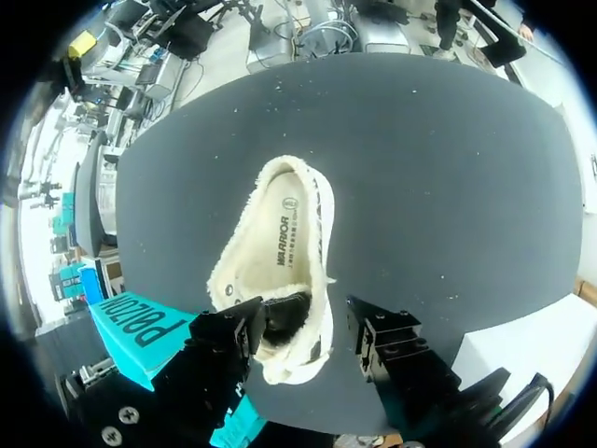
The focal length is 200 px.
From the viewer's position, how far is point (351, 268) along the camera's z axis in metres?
0.21

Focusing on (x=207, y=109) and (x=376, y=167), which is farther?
(x=207, y=109)

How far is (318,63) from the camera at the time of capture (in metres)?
0.19

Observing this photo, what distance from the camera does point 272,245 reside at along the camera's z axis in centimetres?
18.7

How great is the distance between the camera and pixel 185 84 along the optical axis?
3.778 ft

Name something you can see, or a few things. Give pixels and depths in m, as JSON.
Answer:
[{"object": "shoe", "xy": [280, 242], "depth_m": 0.188}]

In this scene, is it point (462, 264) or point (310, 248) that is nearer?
point (310, 248)

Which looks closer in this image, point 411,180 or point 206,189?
point 411,180

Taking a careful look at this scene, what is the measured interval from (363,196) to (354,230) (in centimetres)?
3.7

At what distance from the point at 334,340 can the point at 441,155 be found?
25.6cm

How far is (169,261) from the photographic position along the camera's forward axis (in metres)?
0.29

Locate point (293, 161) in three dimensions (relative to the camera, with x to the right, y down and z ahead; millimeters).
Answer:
(-12, -61, 165)

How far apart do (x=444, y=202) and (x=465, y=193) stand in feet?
0.11

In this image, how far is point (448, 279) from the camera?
0.587 feet

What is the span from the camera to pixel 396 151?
7.19 inches

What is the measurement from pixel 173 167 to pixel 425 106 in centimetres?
38.8

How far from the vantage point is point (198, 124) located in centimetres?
24.9

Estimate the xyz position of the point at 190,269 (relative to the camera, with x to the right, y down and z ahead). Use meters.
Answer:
(-0.190, 0.062, 0.275)
